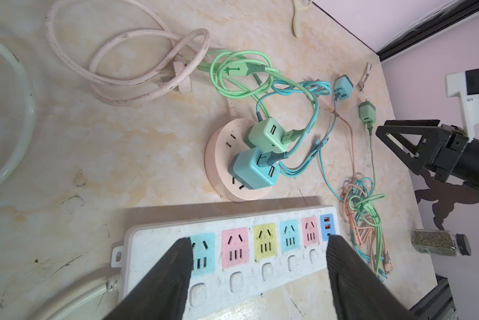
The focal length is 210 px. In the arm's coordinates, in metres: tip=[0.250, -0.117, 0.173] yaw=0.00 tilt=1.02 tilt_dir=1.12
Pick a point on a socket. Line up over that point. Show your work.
Socket: at (234, 237)
Going straight down, the gripper lands at: (162, 237)
Error right in the image ≈ 0.070 m
Error up in the image ≈ -0.001 m
Image right, in the arm's axes = (cos(yaw), sin(yaw)) = (cos(0.00), sin(0.00)) = (1.000, 0.000)
Image up, in the arm's axes = (-sin(yaw), cos(yaw)) = (0.000, 1.000)
Move = error right · image right + error up · image up = 0.070 · (1.000, 0.000) + (-0.001) · (0.000, 1.000) = (0.070, -0.001) m
Target = tip + move = (0.250, -0.117) + (0.070, -0.001) = (0.320, -0.118) m
Distance to move = √(0.070² + (-0.001)²) = 0.070 m
Lined up before the move (within 0.02 m)? 0.070 ≥ 0.02, so no
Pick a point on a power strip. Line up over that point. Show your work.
Power strip: at (253, 251)
Going straight down, the gripper lands at: (162, 237)
Error right in the image ≈ 0.096 m
Error up in the image ≈ -0.016 m
Image right, in the arm's axes = (cos(yaw), sin(yaw)) = (cos(0.00), sin(0.00)) = (1.000, 0.000)
Image up, in the arm's axes = (-sin(yaw), cos(yaw)) = (0.000, 1.000)
Move = error right · image right + error up · image up = 0.096 · (1.000, 0.000) + (-0.016) · (0.000, 1.000) = (0.096, -0.016) m
Target = tip + move = (0.250, -0.117) + (0.096, -0.016) = (0.346, -0.133) m
Distance to move = √(0.096² + (-0.016)²) = 0.097 m
Lined up before the move (within 0.02 m)? 0.097 ≥ 0.02, so no
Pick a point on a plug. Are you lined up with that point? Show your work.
Plug: at (249, 168)
Going straight down, the gripper lands at: (162, 237)
Error right in the image ≈ 0.060 m
Error up in the image ≈ 0.061 m
Image right, in the arm's axes = (cos(yaw), sin(yaw)) = (cos(0.00), sin(0.00)) = (1.000, 0.000)
Image up, in the arm's axes = (-sin(yaw), cos(yaw)) = (0.000, 1.000)
Move = error right · image right + error up · image up = 0.060 · (1.000, 0.000) + 0.061 · (0.000, 1.000) = (0.060, 0.061) m
Target = tip + move = (0.250, -0.117) + (0.060, 0.061) = (0.310, -0.056) m
Distance to move = √(0.060² + 0.061²) = 0.086 m
Lined up (within 0.02 m)? 0.086 ≥ 0.02, so no
